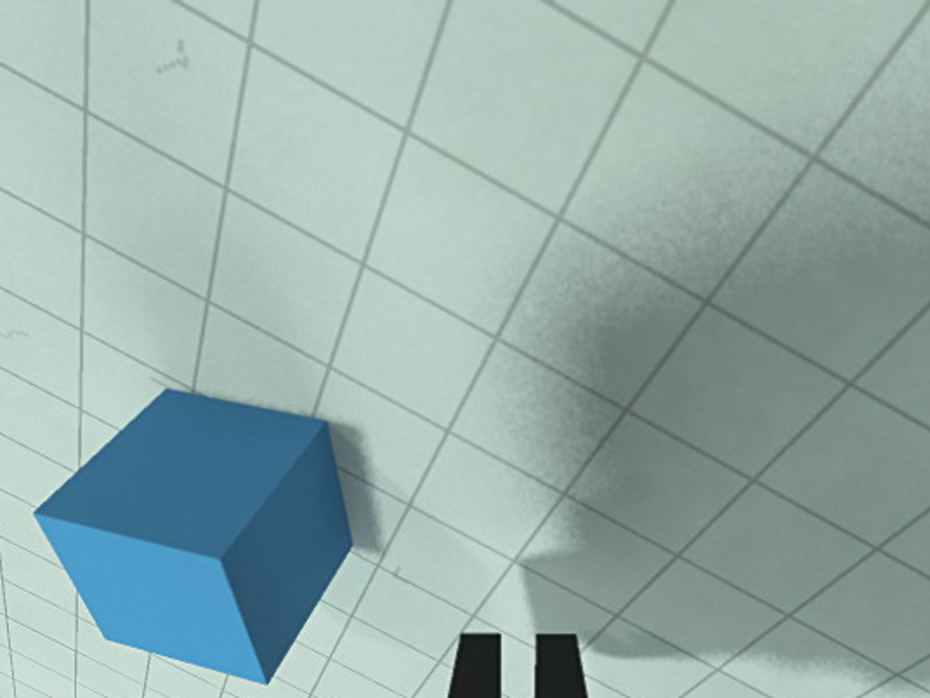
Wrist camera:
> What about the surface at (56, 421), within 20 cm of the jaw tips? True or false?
True
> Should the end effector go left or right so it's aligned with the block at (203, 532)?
left
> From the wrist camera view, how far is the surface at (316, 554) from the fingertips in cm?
3.7
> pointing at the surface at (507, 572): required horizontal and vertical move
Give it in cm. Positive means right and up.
[-0.2, +1.0]
